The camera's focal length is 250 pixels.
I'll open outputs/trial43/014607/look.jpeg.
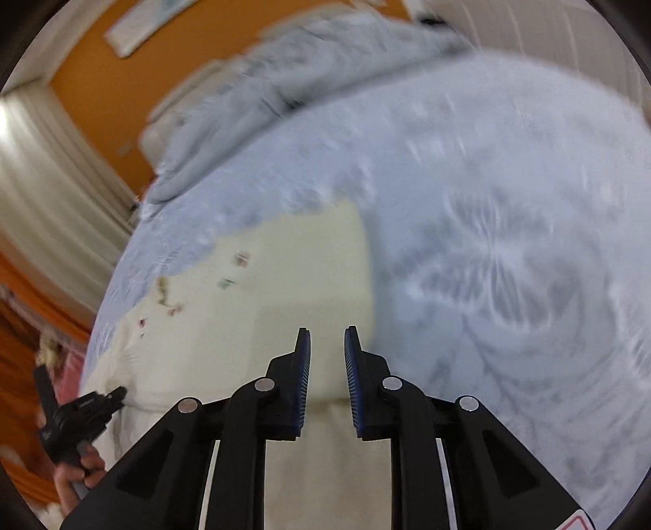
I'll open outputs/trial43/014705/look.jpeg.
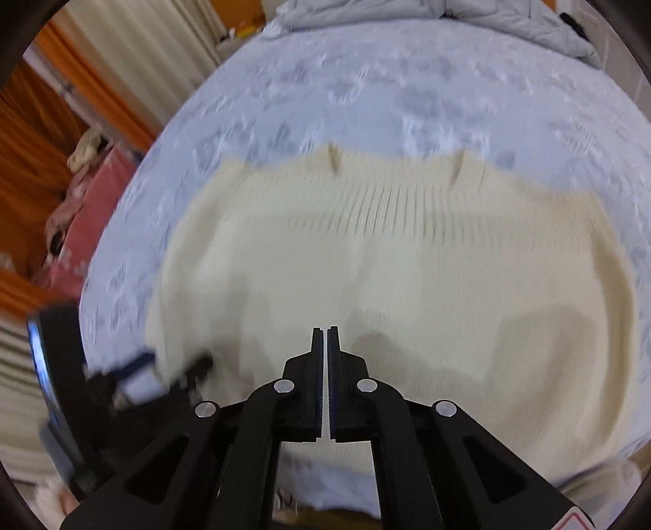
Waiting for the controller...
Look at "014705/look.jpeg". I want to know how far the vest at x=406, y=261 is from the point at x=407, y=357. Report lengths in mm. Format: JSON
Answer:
{"estimate_mm": 73}
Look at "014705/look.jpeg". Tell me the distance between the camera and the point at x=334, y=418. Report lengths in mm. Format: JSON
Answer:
{"estimate_mm": 69}
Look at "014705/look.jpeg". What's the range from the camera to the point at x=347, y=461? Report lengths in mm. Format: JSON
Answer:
{"estimate_mm": 155}
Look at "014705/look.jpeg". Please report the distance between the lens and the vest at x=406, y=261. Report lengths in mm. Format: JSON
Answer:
{"estimate_mm": 188}
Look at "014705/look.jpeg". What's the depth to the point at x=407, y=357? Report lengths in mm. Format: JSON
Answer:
{"estimate_mm": 163}
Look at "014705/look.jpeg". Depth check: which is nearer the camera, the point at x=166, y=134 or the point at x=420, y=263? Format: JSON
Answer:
{"estimate": "point at x=420, y=263"}
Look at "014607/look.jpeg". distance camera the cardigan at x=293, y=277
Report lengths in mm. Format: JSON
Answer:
{"estimate_mm": 219}
